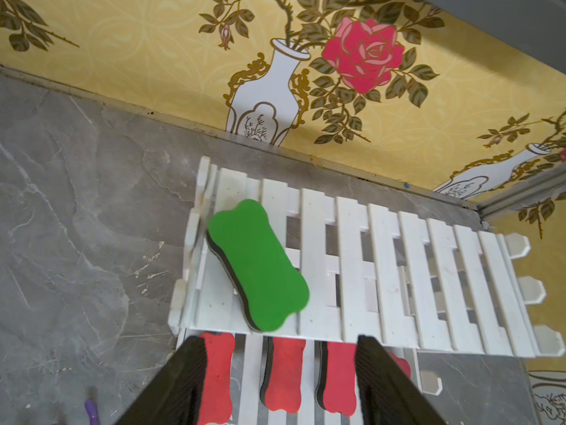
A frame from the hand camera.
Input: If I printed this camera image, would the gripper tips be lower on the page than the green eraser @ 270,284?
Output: yes
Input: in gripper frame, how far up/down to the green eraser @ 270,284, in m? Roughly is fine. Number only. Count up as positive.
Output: -0.02
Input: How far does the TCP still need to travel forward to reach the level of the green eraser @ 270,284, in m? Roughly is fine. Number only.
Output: 0.06
